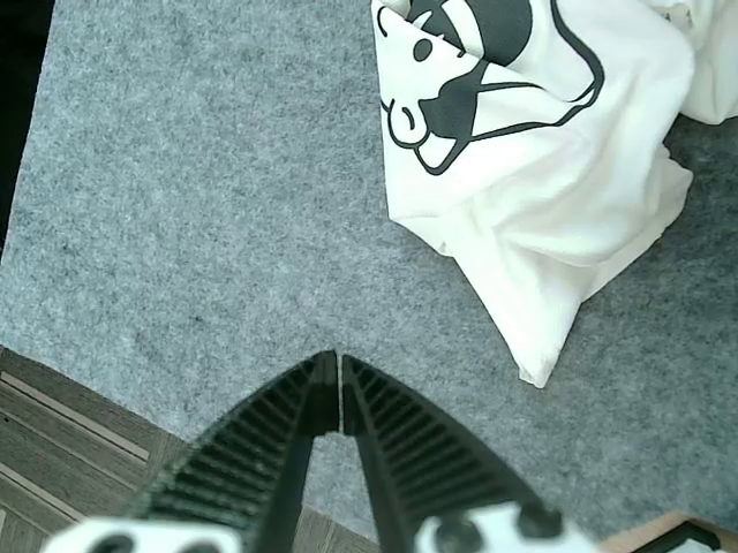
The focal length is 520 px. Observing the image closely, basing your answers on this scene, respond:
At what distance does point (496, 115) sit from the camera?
0.686ft

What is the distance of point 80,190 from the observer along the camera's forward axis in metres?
0.340

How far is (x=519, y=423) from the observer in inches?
10.52

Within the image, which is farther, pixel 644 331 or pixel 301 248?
pixel 301 248

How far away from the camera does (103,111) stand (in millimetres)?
330

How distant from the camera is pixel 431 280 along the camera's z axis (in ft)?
0.902

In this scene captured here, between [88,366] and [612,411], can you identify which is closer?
[612,411]

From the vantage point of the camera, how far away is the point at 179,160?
12.42 inches

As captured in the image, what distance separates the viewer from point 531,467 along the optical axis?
26.7cm

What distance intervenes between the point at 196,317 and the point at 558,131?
23.0 cm

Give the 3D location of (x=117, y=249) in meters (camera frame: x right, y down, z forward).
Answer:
(-0.160, -0.018, 0.334)

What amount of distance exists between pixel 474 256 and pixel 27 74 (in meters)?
0.619

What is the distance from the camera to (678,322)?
0.242 meters

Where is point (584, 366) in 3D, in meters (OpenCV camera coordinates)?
(0.106, 0.044, 0.256)

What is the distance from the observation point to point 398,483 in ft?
0.281

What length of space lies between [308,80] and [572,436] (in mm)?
232

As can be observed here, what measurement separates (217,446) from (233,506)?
0.016 metres

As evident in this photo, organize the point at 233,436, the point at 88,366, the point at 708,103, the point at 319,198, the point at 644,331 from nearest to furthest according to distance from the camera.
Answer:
the point at 233,436
the point at 708,103
the point at 644,331
the point at 319,198
the point at 88,366

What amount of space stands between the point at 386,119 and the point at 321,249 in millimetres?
84

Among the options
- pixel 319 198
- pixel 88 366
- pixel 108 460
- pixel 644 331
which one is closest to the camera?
pixel 644 331

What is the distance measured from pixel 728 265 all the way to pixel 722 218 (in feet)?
0.070

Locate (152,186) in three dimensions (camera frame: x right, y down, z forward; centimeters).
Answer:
(-13.2, -5.7, 32.3)
